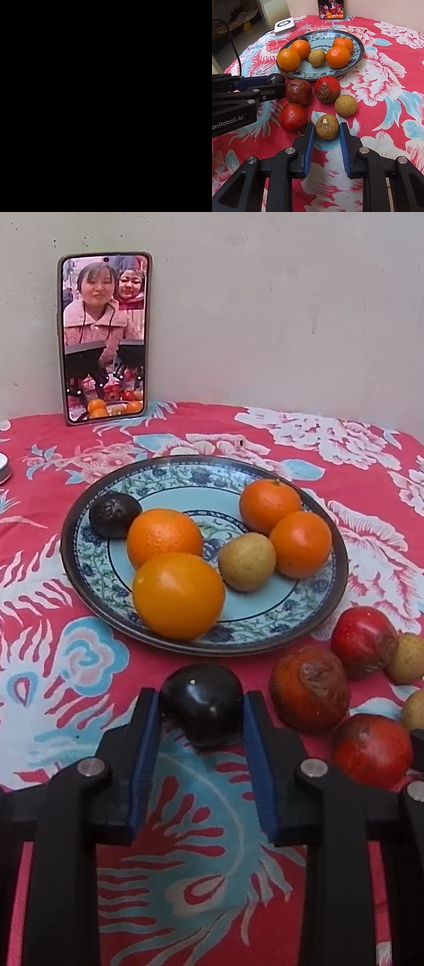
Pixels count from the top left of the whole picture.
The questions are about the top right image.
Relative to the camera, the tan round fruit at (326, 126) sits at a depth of one hundred thirteen millimetres.
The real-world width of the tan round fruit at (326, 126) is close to twenty-two millimetres.
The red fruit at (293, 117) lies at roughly one hundred sixteen millimetres from the camera.
